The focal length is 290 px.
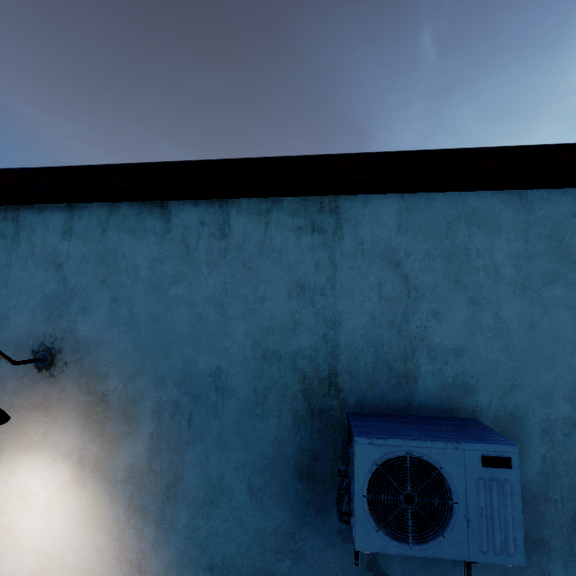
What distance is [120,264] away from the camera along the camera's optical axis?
84.7 inches

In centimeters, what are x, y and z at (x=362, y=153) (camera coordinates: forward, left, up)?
(196, -51, 92)

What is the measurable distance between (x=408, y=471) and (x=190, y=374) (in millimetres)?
1436

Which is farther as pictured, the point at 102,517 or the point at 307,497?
the point at 102,517

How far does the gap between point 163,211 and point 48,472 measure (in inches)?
80.0

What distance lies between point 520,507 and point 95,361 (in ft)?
8.69

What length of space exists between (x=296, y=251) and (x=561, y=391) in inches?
73.4

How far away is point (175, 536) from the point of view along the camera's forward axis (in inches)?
75.2

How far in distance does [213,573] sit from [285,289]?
1902mm

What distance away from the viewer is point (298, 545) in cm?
183

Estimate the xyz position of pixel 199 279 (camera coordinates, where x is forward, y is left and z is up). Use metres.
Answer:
(2.08, 0.64, 0.06)

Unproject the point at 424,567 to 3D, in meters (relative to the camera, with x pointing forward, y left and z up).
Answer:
(1.74, -0.83, -1.69)

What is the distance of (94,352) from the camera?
2.10 metres

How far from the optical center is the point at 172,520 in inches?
75.7

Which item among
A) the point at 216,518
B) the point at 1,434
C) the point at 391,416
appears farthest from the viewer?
the point at 1,434

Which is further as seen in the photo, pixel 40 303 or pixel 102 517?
pixel 40 303

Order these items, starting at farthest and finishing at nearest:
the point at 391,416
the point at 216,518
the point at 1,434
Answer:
the point at 1,434 → the point at 216,518 → the point at 391,416

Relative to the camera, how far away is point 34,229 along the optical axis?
2.26 m

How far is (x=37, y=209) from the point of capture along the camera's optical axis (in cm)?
227

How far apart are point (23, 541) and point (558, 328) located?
3855 mm

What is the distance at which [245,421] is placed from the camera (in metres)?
1.94

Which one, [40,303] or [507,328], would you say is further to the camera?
[40,303]

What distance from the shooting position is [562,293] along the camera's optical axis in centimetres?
182
